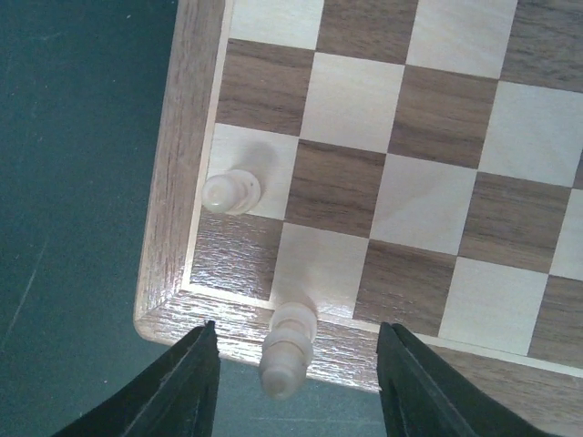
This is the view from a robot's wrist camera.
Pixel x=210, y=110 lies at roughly 127 mm from the camera.
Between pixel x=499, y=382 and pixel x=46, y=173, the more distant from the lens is pixel x=46, y=173.
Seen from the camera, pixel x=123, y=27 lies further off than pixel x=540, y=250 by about 34 mm.
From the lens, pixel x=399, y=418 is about 79 mm away.
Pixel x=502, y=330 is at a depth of 123 mm.
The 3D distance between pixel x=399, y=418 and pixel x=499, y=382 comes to 69 mm.
